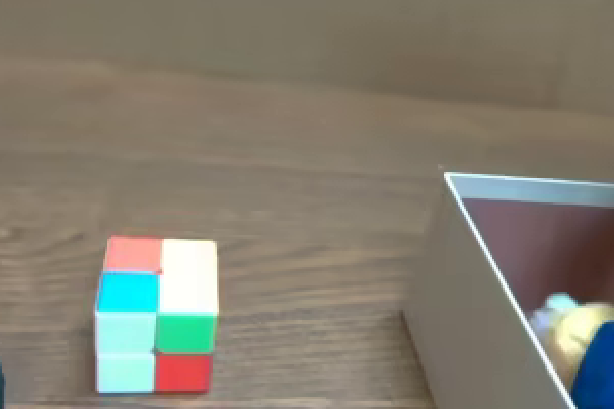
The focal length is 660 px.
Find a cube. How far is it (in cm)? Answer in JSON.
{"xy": [157, 288], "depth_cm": 28.1}
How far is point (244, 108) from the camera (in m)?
0.559
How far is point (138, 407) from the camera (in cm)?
28.7
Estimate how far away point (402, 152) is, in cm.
54.0
